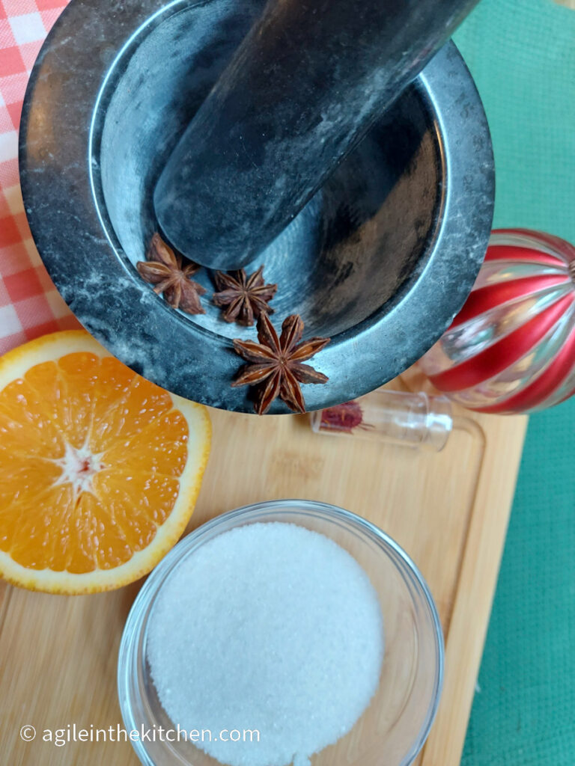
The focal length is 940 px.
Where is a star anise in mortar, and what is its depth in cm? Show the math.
Position in the image: (279, 363)
Opposite edges: (262, 414), (292, 314)
Size in the image = √((292 − 262)² + (414 − 314)²) = 104 px
Real size ≈ 2.9 cm
Depth = focal length × real size / size in the image = 940 × 2.9 / 104 = 26.2 cm
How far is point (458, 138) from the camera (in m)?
0.260
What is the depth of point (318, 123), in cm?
24.9
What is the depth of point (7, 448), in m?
0.314
